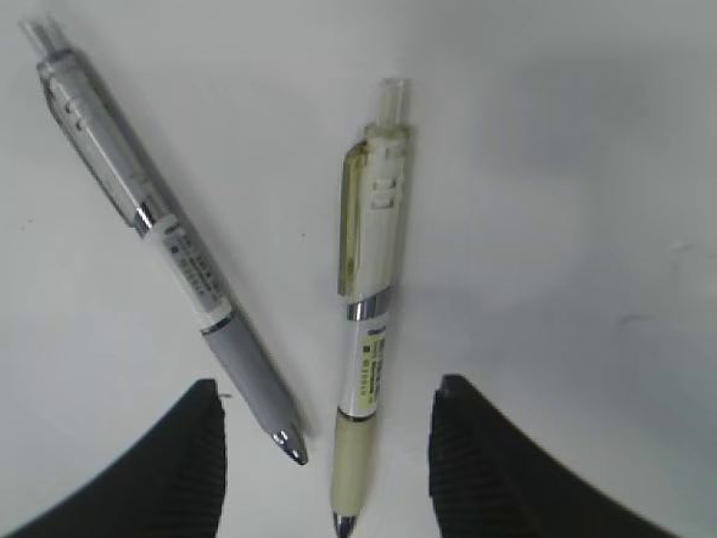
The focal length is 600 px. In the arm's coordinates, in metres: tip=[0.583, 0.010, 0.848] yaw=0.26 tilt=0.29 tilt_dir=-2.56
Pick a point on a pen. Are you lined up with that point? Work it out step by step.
Pen: pixel (371, 185)
Where the gripper would land: (367, 285)
Offset right in the image ≈ -0.001 m
Offset up in the image ≈ 0.026 m
Image right, in the arm's axes = (cos(yaw), sin(yaw)) = (cos(0.26), sin(0.26)) = (0.966, 0.257)
Image up, in the arm's axes = (-sin(yaw), cos(yaw)) = (-0.257, 0.966)
Move = offset right × image right + offset up × image up = -0.001 × (0.966, 0.257) + 0.026 × (-0.257, 0.966) = (-0.008, 0.025) m
Target = tip + move = (0.583, 0.010) + (-0.008, 0.025) = (0.575, 0.035) m
Distance to move = √((-0.008)² + 0.025²) = 0.026 m
Lined up (within 0.02 m)? 0.026 ≥ 0.02, so no
